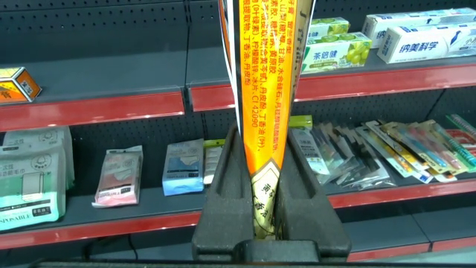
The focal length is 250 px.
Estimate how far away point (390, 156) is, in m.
0.792
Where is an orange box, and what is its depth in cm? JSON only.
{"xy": [20, 89], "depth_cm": 38.7}
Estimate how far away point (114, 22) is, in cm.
60.9
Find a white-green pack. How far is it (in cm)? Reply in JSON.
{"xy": [32, 161], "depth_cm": 71.7}
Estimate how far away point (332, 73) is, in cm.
42.9
